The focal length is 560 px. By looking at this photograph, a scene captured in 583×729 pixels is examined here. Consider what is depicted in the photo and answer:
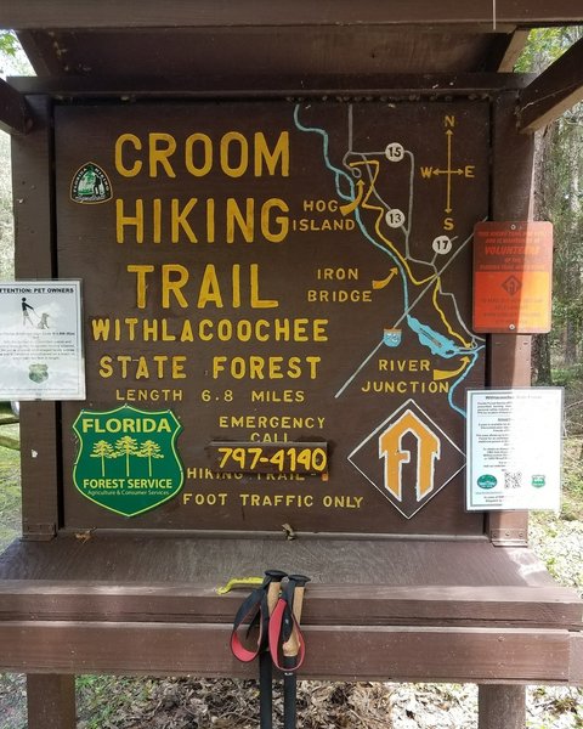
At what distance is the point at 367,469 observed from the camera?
2.08 m

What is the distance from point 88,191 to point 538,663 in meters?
2.15

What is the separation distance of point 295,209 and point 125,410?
0.98 m

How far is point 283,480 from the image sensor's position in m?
2.09

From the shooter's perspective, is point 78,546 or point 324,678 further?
point 78,546

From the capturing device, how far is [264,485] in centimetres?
210

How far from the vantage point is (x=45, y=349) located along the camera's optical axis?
6.88 feet

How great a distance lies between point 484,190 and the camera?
2.03 meters

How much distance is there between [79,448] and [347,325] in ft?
3.66

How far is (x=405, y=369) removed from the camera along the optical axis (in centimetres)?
206

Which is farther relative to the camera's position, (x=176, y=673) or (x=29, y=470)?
(x=29, y=470)

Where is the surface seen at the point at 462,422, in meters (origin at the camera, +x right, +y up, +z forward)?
(0.63, -0.21, 2.07)

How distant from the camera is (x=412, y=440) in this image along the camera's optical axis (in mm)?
2070

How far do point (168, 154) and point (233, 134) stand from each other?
0.25m

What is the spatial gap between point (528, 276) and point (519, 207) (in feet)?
0.83

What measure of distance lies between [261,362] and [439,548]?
3.06 feet

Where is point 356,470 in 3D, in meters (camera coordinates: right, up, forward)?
(0.24, -0.40, 2.08)

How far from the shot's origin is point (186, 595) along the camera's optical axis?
65.2 inches

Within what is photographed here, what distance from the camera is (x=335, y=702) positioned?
3084mm

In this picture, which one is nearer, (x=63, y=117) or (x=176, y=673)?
(x=176, y=673)

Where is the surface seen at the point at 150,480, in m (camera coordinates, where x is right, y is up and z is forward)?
(-0.53, -0.44, 2.10)
